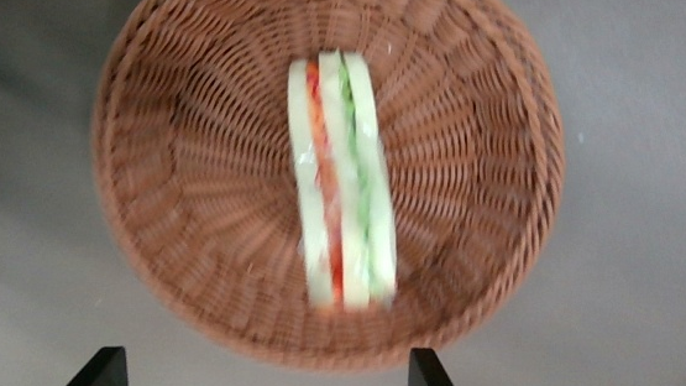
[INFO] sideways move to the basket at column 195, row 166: Left 0.068 metres.
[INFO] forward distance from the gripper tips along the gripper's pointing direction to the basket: 0.196 metres.
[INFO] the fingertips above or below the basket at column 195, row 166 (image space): Below.
